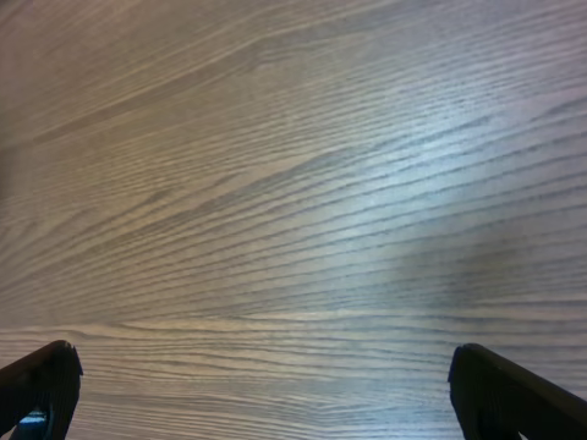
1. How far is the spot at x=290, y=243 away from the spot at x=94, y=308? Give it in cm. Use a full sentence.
Going straight from the spot at x=290, y=243 to the spot at x=94, y=308 covers 22.9 cm.
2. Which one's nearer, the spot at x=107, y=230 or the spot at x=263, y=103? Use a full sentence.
Between the spot at x=107, y=230 and the spot at x=263, y=103, the lens is nearest to the spot at x=263, y=103.
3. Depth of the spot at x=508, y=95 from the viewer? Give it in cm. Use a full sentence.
The spot at x=508, y=95 lies at roughly 26.1 cm from the camera.
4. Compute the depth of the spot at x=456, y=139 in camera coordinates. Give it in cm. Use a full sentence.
The spot at x=456, y=139 is at a depth of 27.3 cm.
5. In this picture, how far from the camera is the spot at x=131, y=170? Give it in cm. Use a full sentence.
The depth of the spot at x=131, y=170 is 37.1 cm.
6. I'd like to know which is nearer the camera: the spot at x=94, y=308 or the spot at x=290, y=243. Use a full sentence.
Of the spot at x=94, y=308 and the spot at x=290, y=243, the shallower in depth is the spot at x=290, y=243.
